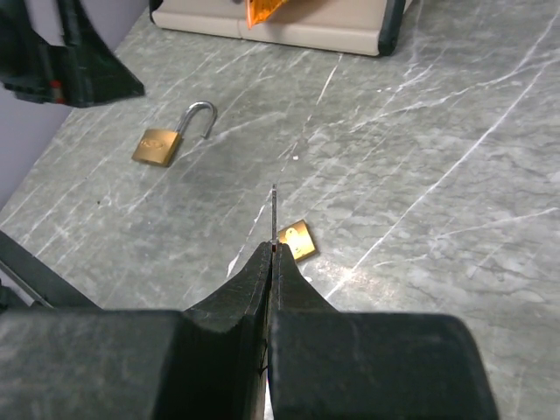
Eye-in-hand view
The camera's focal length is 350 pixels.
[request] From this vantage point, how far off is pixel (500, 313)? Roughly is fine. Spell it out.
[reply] Twenty-six centimetres
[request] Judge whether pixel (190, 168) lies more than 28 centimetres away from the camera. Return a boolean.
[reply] True
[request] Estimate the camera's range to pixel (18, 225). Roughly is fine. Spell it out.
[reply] Fifty-six centimetres
